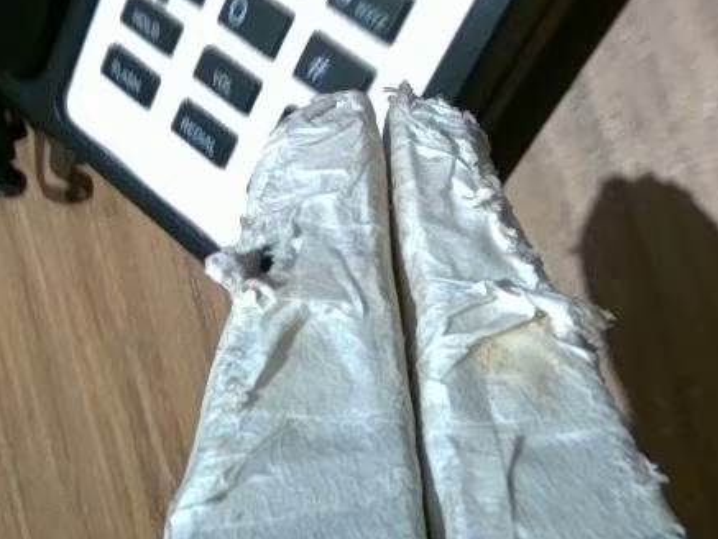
the spot at pixel <636, 482> distance from viewpoint (metres) ... 0.083
nearest to cam (the spot at pixel <30, 206>|the spot at pixel <250, 97>) ... spot at pixel <250, 97>
nearer item, the spot at pixel <659, 344> vs the spot at pixel <41, 385> ... spot at pixel <659, 344>
camera range to the spot at pixel <350, 13> (metres) ... 0.187
camera-to-spot at pixel <621, 128> distance (metres) ... 0.207
